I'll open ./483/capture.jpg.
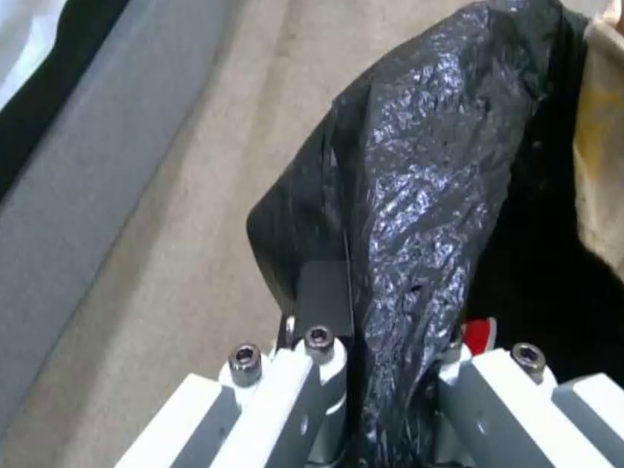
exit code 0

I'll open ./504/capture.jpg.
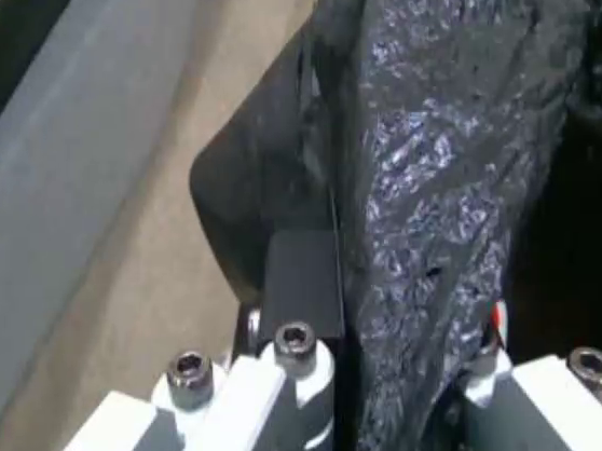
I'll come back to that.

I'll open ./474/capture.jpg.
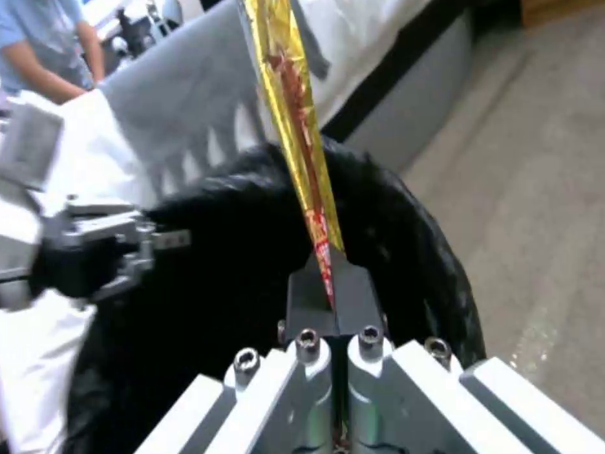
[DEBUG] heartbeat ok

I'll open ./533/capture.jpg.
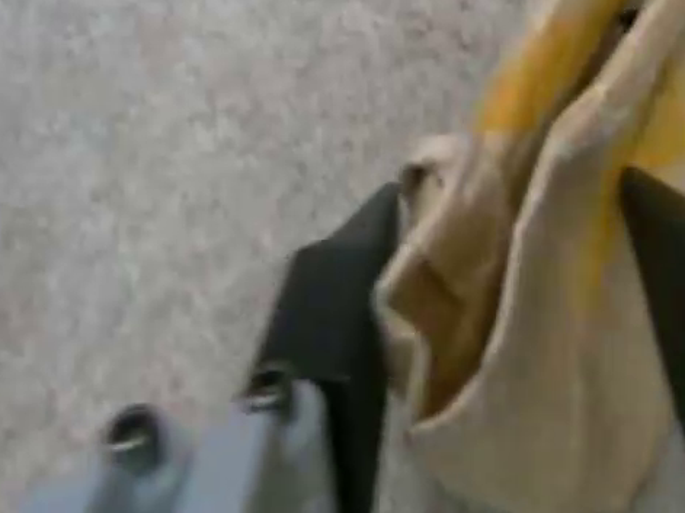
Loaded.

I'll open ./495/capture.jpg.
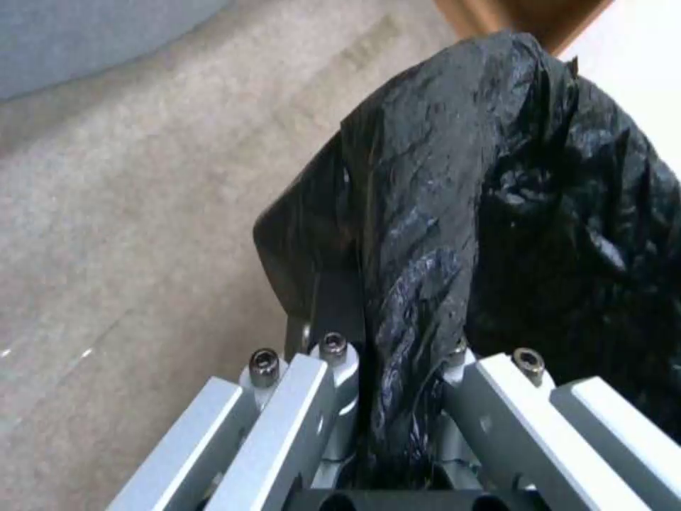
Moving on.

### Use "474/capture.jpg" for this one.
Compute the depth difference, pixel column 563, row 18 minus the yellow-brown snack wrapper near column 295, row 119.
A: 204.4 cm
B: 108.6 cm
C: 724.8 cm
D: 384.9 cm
B

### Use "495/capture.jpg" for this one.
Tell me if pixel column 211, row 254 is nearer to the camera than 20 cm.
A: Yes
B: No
B

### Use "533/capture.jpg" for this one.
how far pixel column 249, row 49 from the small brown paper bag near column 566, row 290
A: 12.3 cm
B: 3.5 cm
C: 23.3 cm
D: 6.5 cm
A

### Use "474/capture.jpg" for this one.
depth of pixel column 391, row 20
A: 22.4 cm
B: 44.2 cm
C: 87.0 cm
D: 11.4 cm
C

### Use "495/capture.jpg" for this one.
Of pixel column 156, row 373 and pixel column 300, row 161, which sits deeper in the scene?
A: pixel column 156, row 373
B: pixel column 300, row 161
B

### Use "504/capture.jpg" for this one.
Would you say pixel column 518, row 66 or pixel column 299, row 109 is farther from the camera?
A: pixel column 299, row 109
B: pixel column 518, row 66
A

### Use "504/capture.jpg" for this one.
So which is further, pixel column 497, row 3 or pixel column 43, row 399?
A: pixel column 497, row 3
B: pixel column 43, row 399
B

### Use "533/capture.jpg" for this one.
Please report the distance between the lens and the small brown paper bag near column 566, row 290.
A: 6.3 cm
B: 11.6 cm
B

